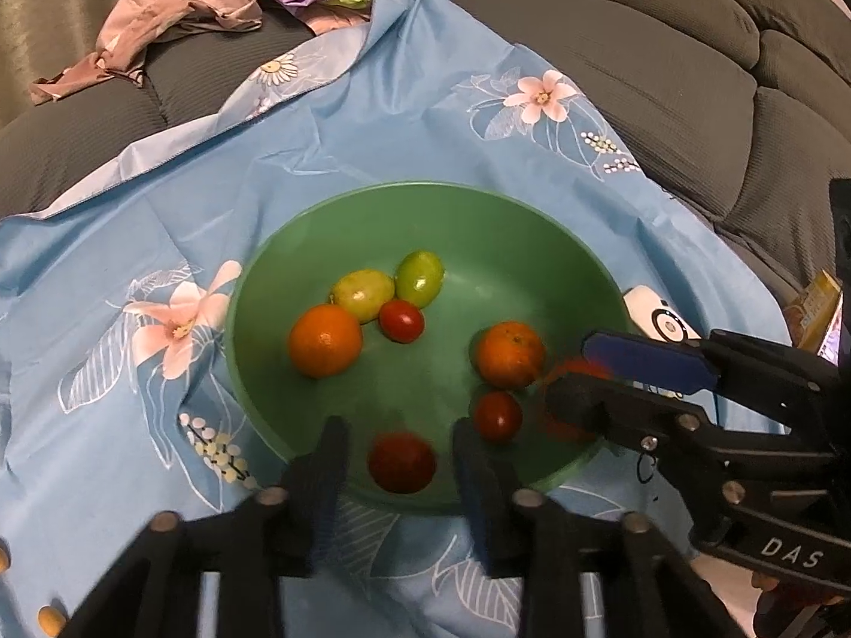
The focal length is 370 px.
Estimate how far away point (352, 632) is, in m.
0.125
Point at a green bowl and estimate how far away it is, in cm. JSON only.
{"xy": [511, 261], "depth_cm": 24.7}
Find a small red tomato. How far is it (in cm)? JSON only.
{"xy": [401, 321], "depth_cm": 23.6}
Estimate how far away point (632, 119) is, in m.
0.434
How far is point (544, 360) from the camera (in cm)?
21.4
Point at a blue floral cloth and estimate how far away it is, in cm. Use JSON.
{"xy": [102, 434], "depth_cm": 19.0}
